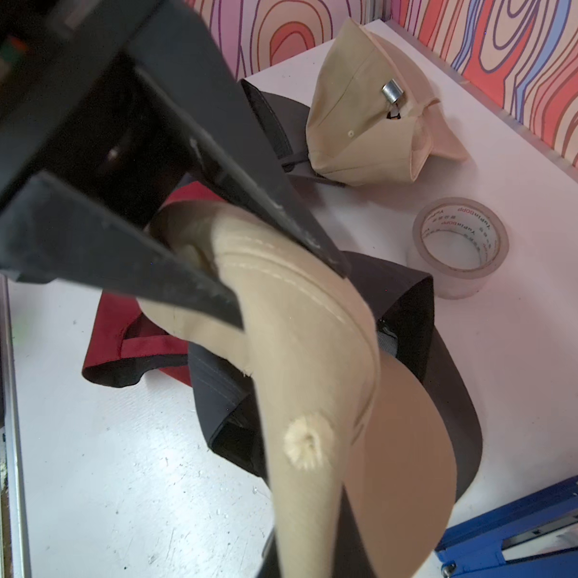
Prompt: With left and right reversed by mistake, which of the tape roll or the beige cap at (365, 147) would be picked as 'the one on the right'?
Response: the beige cap

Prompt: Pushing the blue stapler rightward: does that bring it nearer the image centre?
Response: no

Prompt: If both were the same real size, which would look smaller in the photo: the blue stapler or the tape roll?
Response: the tape roll

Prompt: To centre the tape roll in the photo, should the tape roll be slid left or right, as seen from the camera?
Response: left

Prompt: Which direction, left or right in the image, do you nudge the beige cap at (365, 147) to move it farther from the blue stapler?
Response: left

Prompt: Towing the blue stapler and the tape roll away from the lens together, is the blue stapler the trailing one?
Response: yes

